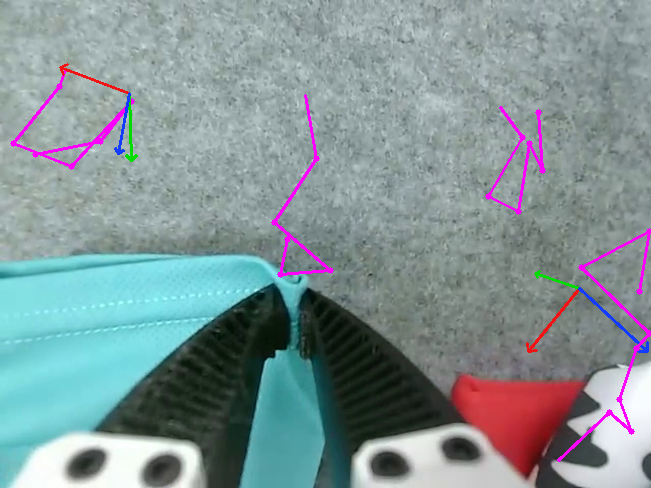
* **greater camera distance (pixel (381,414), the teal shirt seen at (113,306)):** the teal shirt seen at (113,306)
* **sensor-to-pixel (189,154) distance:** 6.2 in
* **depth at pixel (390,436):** 3.2 in
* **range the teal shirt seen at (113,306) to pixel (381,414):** 3.7 in
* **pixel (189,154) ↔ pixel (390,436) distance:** 4.5 in
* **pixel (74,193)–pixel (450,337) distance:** 5.3 in
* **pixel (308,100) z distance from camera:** 6.4 in
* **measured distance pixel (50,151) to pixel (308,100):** 3.5 in
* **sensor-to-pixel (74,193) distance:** 6.1 in
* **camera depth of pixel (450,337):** 6.2 in
